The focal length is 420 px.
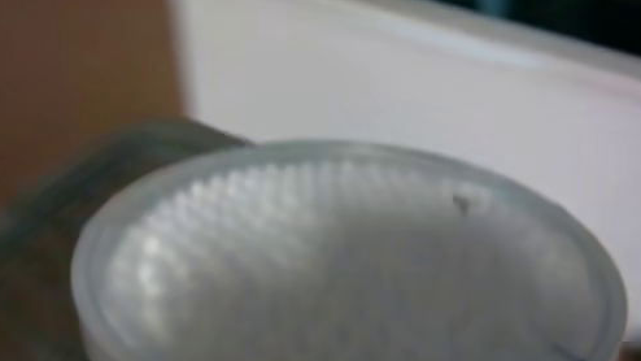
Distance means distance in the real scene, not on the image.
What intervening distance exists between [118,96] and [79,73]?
69 mm

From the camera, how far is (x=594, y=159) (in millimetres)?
486

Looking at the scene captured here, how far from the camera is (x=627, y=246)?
1.718 feet

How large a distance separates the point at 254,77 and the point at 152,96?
0.162m

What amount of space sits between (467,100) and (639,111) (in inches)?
7.00

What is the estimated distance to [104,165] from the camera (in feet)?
1.354

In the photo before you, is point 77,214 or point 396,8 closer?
point 77,214

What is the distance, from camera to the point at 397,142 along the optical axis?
589 mm

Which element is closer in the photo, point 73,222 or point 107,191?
point 73,222

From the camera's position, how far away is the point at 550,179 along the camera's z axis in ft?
1.716

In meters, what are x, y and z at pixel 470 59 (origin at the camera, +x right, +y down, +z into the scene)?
(0.174, -0.140, 0.491)

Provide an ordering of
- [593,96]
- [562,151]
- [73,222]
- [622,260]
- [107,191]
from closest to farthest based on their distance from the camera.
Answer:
[73,222] < [107,191] < [593,96] < [562,151] < [622,260]

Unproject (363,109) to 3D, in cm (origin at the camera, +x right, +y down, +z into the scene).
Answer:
(6.0, -9.6, 58.4)

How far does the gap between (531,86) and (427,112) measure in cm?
12.5

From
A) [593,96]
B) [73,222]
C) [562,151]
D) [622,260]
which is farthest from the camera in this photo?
[622,260]

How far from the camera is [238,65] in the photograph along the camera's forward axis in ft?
2.080

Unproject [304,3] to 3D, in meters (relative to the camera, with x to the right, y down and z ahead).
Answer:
(-0.020, -0.221, 0.537)

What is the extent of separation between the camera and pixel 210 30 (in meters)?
0.618

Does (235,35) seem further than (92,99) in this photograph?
Yes

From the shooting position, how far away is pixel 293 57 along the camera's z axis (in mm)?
588

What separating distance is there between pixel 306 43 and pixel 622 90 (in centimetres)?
37.1

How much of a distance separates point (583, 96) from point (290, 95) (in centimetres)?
37.4

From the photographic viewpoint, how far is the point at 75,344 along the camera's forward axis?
44.3 cm
